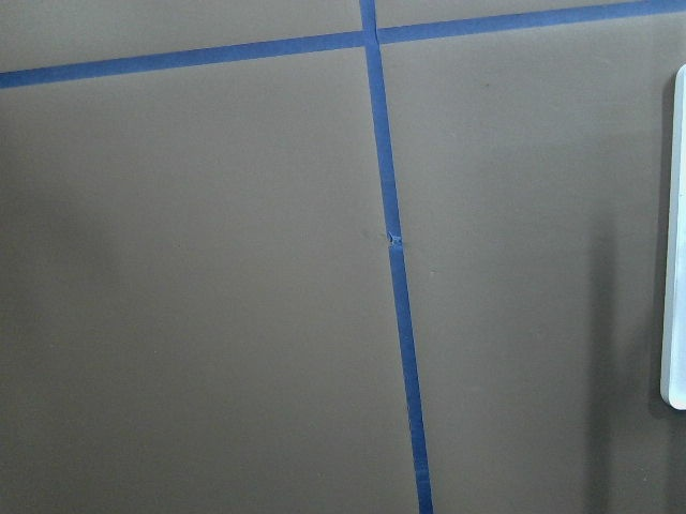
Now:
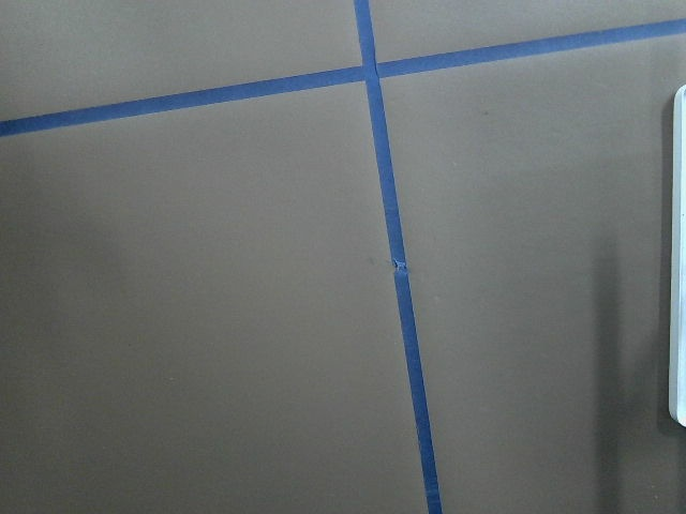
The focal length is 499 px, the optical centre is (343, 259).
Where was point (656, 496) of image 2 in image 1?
[646, 479]
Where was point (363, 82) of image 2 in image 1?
[363, 48]
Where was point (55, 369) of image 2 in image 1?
[30, 340]
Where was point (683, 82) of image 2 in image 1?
[684, 62]
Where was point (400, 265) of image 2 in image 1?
[395, 239]
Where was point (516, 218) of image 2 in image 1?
[514, 194]
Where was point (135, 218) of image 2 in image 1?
[120, 183]
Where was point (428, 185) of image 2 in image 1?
[426, 157]
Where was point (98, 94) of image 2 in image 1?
[83, 50]
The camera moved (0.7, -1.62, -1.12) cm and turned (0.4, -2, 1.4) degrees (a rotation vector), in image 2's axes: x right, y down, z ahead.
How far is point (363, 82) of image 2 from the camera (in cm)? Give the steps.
In image 1: (363, 48)
Lens distortion: small
Without the rotation = (363, 48) rotated by (-0.4, 2, -1.4) degrees = (375, 51)
Shift in y = 51 - 82 = -31 px
Pixels from centre = 51 - 259 = -208 px
Depth = (focal length × move down - pixels from centre × move ahead) / shift = (499 × (-1.62) - (-208) × (-1.12)) / (-31) = (-808.38 - 232.96) / (-31) = -1041.34 / (-31) = 33.6 cm
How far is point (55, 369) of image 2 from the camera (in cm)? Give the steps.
In image 1: (30, 340)
Lens distortion: small
Without the rotation = (30, 340) rotated by (-0.4, 2, -1.4) degrees = (55, 349)
Shift in y = 349 - 369 = -20 px
Pixels from centre = 349 - 259 = 90 px
Depth = (focal length × move down - pixels from centre × move ahead) / shift = (499 × (-1.62) - 90 × (-1.12)) / (-20) = (-808.38 - (-100.8)) / (-20) = -707.58 / (-20) = 35.4 cm
